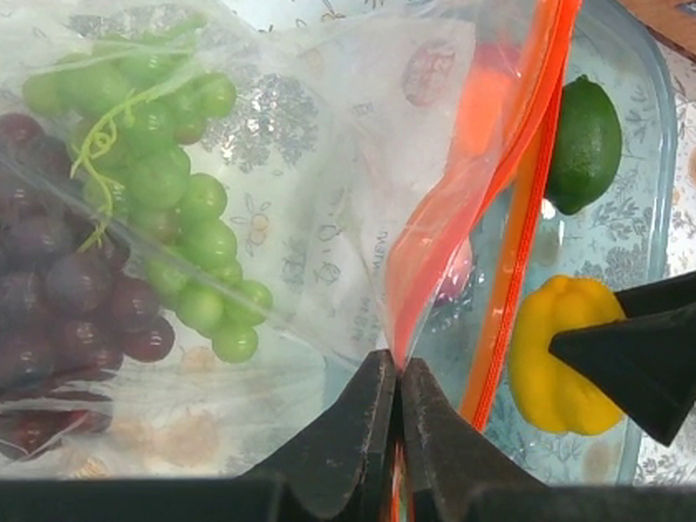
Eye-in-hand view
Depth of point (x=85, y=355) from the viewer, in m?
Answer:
0.235
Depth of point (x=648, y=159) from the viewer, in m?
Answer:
0.475
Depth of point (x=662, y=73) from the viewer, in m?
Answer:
0.427
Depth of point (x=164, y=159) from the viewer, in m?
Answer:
0.277
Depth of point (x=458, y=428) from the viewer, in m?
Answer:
0.095
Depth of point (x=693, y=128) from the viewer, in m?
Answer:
0.596
